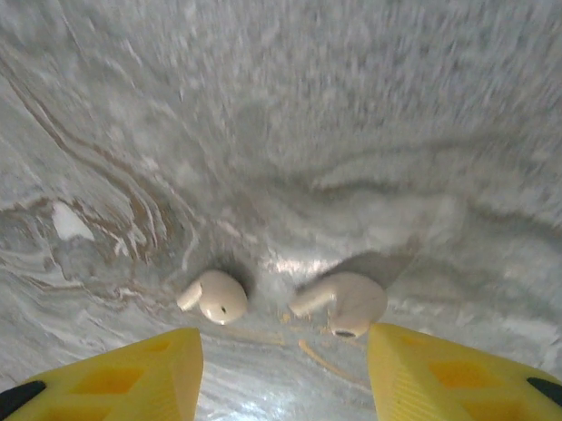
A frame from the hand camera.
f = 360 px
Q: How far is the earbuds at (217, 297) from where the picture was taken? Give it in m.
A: 0.114 m
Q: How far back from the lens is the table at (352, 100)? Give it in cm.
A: 8.6 cm
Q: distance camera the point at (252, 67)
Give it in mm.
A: 91 mm
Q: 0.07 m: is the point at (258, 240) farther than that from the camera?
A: yes
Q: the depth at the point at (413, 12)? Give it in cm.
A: 7.4 cm
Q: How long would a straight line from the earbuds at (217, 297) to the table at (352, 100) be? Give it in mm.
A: 72 mm
